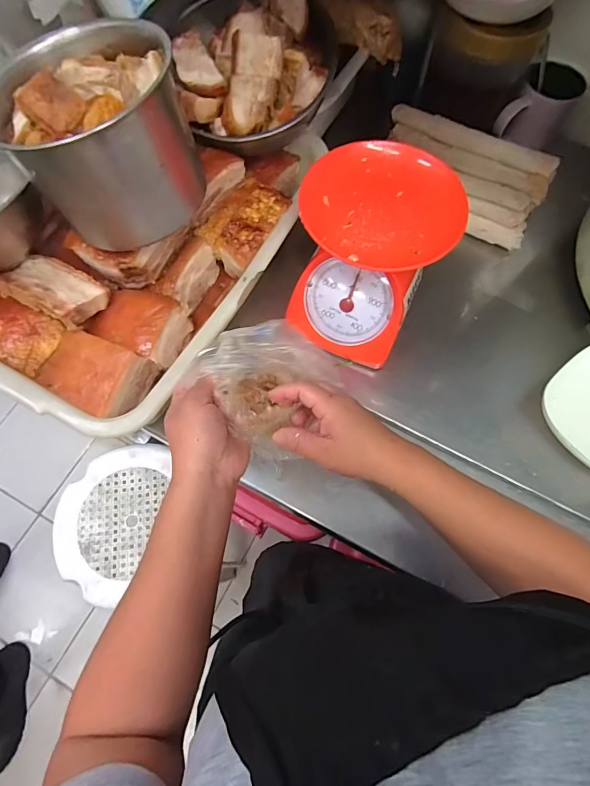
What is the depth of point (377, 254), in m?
0.396
